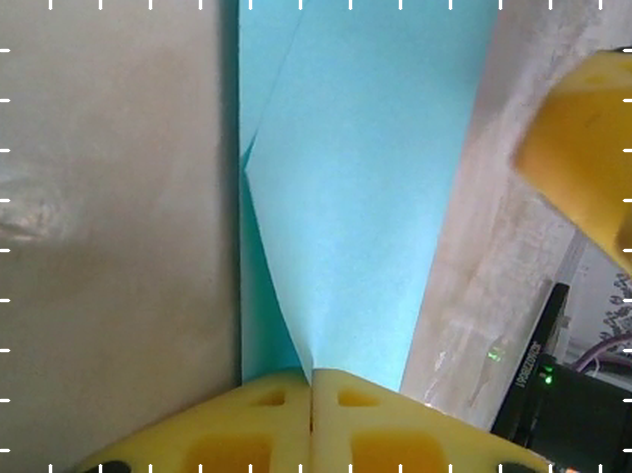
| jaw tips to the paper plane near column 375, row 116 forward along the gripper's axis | 0.027 metres |
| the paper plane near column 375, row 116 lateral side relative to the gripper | right |
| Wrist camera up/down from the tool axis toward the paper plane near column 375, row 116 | up |
